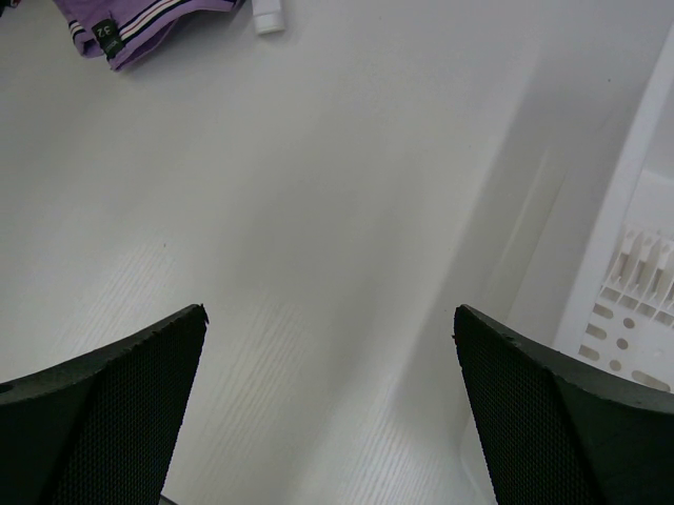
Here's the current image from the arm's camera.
Q1. Along the line the hand is pointing, how far ahead of the fingertips does the purple garment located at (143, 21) lie (cm)? Answer in JSON.
A1. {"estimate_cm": 33.1}

Q2. how far is the purple garment off the gripper centerline, left or right (cm)? Answer in JSON. Use signs: + is right.
A2. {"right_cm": -17.5}

